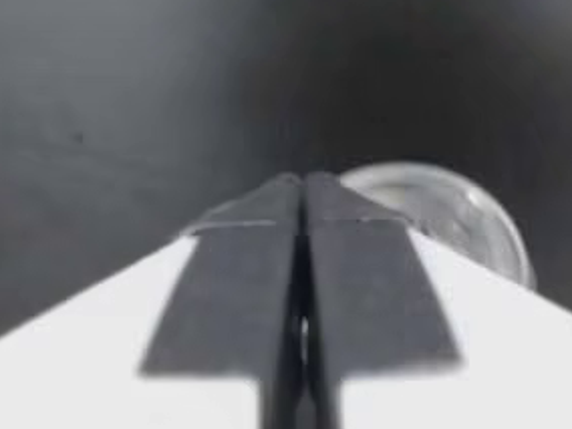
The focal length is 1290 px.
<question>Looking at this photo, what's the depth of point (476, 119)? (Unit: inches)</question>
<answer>Roughly 11.1 inches</answer>
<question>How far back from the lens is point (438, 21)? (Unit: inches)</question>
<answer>Roughly 11.8 inches</answer>
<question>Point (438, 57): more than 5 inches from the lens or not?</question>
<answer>Yes</answer>
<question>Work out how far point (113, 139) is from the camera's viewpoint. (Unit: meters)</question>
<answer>Roughly 0.286 meters</answer>
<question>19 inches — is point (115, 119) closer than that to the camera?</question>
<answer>Yes</answer>
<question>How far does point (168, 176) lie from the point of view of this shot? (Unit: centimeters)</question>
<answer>Roughly 28.0 centimeters</answer>
